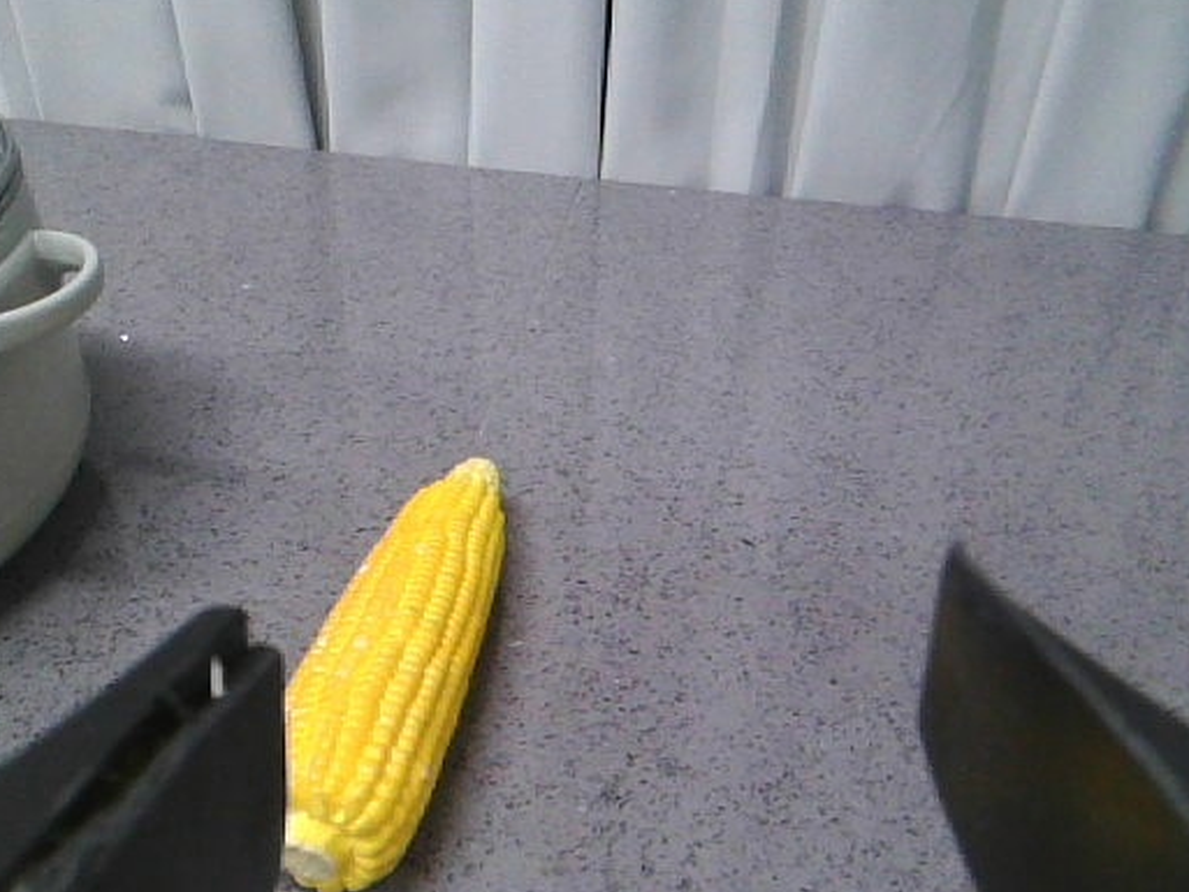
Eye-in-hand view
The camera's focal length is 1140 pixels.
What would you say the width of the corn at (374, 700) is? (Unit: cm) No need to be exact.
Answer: 5 centimetres
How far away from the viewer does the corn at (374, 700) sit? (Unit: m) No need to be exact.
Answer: 0.33 metres
